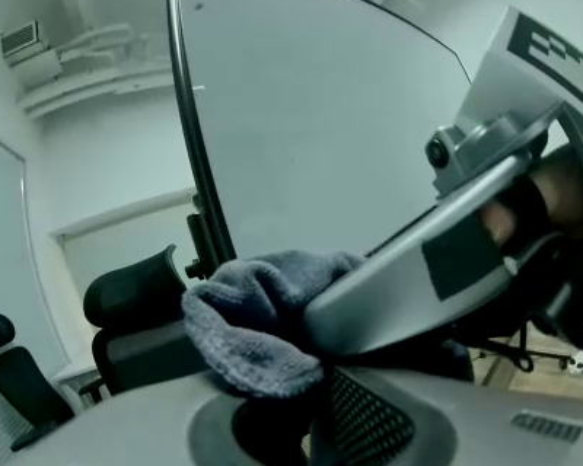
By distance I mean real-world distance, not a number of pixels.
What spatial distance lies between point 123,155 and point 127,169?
14.3cm

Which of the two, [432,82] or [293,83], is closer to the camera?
[293,83]

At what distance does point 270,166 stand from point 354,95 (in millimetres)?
240

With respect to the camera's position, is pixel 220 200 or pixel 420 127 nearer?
pixel 220 200

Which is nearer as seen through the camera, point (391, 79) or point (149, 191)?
point (391, 79)

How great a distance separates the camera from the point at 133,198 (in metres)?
1.664

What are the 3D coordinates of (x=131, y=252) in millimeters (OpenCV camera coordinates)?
(-1379, 151, 1696)

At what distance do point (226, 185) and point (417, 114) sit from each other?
0.485m

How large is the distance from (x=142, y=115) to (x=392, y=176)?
2.256m

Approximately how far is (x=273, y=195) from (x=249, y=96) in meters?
0.149

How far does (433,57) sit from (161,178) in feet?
6.611

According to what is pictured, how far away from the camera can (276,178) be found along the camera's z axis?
11.38 inches

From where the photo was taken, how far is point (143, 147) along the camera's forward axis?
1.714m

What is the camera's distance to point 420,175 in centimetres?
41.9

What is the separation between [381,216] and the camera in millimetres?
357

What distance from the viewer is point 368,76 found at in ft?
1.298

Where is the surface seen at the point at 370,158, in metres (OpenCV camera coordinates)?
(0.138, -0.135, 0.364)

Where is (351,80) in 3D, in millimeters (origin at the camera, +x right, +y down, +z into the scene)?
(111, -299, 374)

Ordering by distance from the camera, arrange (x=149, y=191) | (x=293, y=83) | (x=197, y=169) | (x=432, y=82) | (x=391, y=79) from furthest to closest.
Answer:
(x=149, y=191), (x=432, y=82), (x=391, y=79), (x=293, y=83), (x=197, y=169)

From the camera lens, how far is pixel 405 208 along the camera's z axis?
386 mm

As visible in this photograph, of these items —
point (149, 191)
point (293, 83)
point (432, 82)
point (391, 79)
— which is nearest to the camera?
point (293, 83)

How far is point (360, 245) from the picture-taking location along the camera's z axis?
0.333 metres

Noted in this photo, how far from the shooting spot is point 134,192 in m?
1.673
